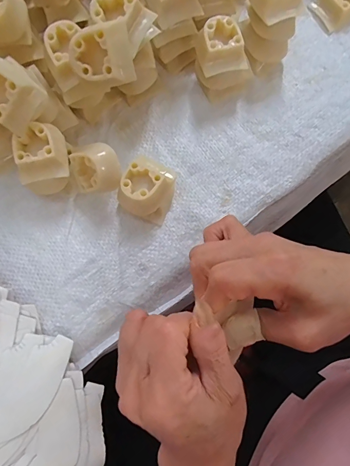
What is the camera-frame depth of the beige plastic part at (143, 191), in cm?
27.5
